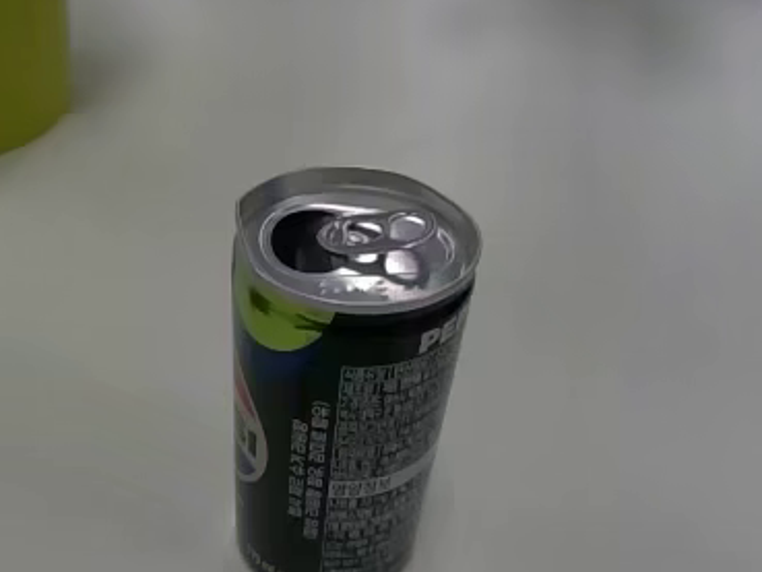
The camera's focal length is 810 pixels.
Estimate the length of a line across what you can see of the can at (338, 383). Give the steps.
Real size ≈ 4.8 cm
Edge pixels: (234, 375), (448, 392)
Size in the image = sqrt((448 - 234)^2 + (392 - 375)^2) = 215 px
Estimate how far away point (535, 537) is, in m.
0.24
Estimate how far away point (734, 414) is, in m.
0.29
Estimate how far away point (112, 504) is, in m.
0.24
